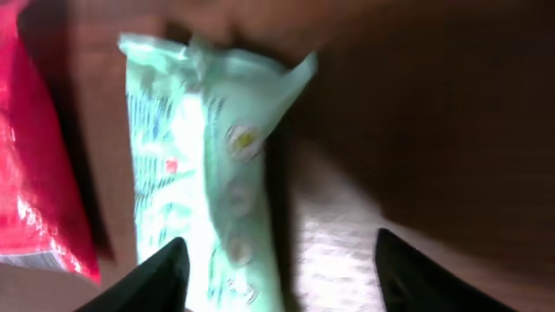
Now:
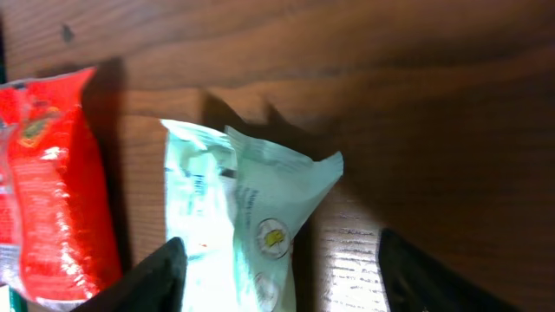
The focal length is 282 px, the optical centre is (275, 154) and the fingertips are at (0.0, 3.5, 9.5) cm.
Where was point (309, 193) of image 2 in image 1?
[277, 98]
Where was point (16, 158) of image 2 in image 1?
out of view
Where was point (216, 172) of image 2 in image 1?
[180, 90]
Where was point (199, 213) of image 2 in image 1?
[165, 136]
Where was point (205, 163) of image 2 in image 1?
[168, 85]
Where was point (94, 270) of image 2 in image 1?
[57, 219]
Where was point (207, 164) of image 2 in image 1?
[170, 85]
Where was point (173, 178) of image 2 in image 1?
[135, 105]
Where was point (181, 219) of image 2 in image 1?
[149, 146]
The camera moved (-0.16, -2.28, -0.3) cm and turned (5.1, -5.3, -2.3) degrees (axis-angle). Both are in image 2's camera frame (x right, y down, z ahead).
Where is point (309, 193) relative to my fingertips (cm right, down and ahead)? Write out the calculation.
Match in image 1: (277, 98)
Lens distortion: small
Corrected for the turn = (277, 98) rotated by (-5.1, 5.3, 2.3) degrees = (305, 124)
Shift in y = 124 − 193 = -69 px
Pixels from centre = 124 − 154 = -30 px
Depth = (focal length × move down − pixels from centre × move ahead) / shift = (282 × (-2.28) − (-30) × (-0.3)) / (-69) = (-642.96 − 9) / (-69) = -651.96 / (-69) = 9.4 cm
Right of the camera = (x − centre x) × depth / focal length = (309 − 275) × 9.4 / 282 = 1.1 cm
Down from the camera = (y − centre y) × depth / focal length = (193 − 154) × 9.4 / 282 = 1.3 cm
Offset = (right, down, depth) − fingertips = (1.1, 1.3, 9.4) − (0.0, 3.5, 9.5) = (1.1, -2.2, -0.1) cm
Would the fingertips close on that exact spot? no
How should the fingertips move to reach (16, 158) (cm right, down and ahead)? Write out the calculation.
Match in image 1: out of view, so can't triangulate
Depth ≈ 16.7 cm
Right of the camera ≈ -15.5 cm
Down from the camera ≈ 0.2 cm
Offset = (right, down, depth) − fingertips = (-15.5, 0.2, 16.7) − (0.0, 3.5, 9.5) = (-15.5, -3.3, 7.2) cm
Would the fingertips close on that exact spot? no
